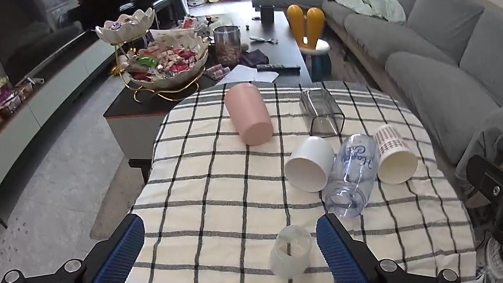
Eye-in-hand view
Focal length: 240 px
When the pink cup near (249, 113) and the frosted cup near (295, 265) are compared by camera distance, the farther is the pink cup.
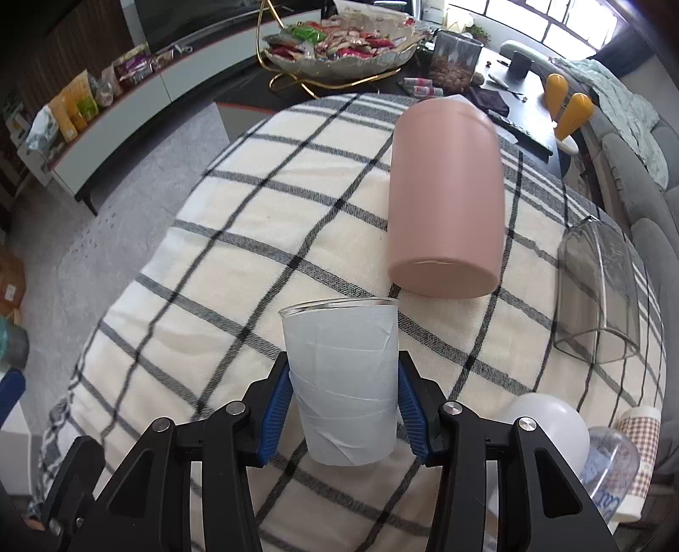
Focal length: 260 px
When the small white paper cup near (340, 344) and the checked cloth near (284, 221) are compared by camera distance, the farther is the checked cloth.
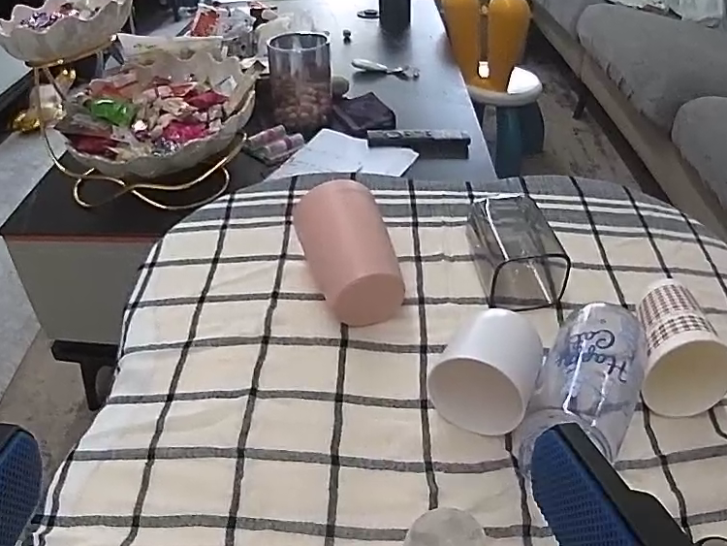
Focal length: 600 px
When the white cup near (484, 378) and the pink cup near (338, 225) are compared by camera distance, the farther is the pink cup.
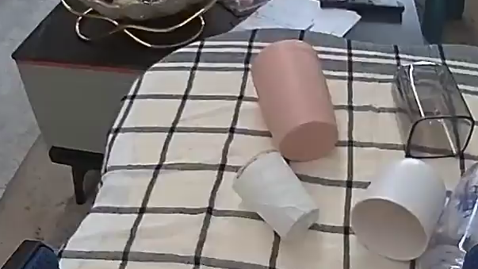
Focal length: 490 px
When the pink cup near (290, 85) and the small white paper cup near (268, 185) are compared by camera distance, the farther is the pink cup.
